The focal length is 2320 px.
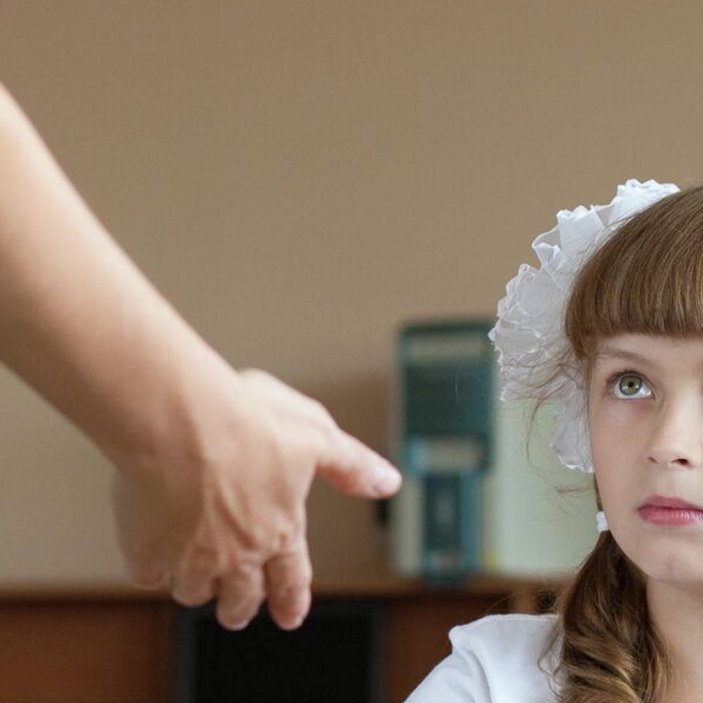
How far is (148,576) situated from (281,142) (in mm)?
4897

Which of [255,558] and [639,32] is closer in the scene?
[255,558]

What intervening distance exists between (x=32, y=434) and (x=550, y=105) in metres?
1.56

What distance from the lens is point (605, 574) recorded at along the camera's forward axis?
6.11 ft

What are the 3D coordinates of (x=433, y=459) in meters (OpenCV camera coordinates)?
(0.18, 0.24, 5.21)

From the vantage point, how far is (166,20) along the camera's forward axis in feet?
19.6

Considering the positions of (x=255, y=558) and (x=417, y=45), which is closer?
(x=255, y=558)

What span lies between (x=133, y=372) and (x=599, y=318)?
940mm

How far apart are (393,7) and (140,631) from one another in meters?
1.67

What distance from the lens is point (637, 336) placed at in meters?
1.72

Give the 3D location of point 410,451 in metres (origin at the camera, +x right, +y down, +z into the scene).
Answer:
(0.13, 0.22, 5.21)

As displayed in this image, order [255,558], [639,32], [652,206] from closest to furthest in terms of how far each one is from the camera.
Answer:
[255,558]
[652,206]
[639,32]

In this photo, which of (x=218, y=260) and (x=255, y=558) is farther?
(x=218, y=260)

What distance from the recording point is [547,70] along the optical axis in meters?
5.67

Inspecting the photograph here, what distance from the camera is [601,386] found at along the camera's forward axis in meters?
1.74

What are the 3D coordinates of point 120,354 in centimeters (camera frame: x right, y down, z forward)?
(-8, 0, 84)

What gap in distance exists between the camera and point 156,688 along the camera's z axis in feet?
18.6

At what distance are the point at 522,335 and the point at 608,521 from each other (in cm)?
26

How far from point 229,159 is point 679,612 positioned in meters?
4.18

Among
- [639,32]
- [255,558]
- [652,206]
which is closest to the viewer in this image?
[255,558]

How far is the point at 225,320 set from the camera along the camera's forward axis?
5827mm

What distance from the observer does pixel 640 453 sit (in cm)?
168

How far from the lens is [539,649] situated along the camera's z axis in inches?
72.7
